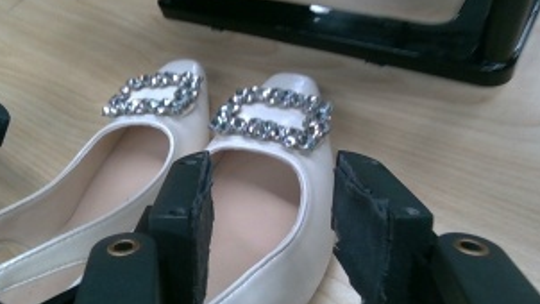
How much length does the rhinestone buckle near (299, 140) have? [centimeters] 5.4 centimeters.
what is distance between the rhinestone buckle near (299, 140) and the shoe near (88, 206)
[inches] 5.3 inches.
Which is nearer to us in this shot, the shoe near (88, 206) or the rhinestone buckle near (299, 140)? The rhinestone buckle.
